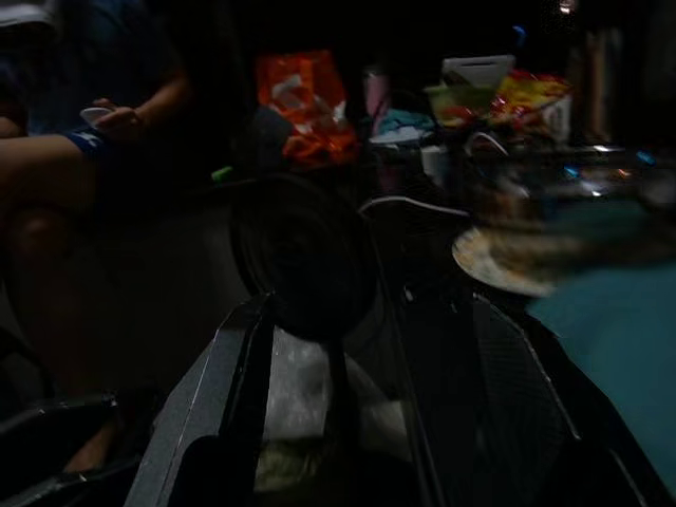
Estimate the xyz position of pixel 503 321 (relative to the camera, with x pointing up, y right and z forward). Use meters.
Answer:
(-0.016, 0.035, 0.091)

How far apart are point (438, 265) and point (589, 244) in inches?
4.79

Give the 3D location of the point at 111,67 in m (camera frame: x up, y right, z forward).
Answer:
(0.460, -0.585, 1.129)

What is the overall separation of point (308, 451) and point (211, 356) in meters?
0.86

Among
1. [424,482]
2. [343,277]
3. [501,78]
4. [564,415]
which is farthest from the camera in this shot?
[501,78]

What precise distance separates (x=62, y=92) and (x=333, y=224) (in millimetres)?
863

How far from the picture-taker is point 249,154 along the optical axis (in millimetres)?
1113

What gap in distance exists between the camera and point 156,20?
118.2 centimetres

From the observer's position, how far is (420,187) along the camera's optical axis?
700mm

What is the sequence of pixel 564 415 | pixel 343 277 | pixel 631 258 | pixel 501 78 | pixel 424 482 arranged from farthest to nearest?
1. pixel 501 78
2. pixel 343 277
3. pixel 631 258
4. pixel 424 482
5. pixel 564 415

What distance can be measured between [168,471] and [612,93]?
0.65 metres

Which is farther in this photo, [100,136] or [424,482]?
[100,136]

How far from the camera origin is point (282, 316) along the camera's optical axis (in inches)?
33.38

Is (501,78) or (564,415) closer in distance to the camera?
(564,415)

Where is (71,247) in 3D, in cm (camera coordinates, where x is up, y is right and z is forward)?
(-0.9, -56.5, 92.1)

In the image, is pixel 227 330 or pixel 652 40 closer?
pixel 227 330

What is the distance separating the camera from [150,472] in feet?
0.20

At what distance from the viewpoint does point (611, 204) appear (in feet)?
1.02

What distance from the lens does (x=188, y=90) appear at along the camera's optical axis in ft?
4.10

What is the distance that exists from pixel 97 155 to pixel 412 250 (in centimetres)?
83.3

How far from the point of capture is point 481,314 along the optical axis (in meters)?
0.10

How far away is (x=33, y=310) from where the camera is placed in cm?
85.7

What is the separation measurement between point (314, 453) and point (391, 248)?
576mm
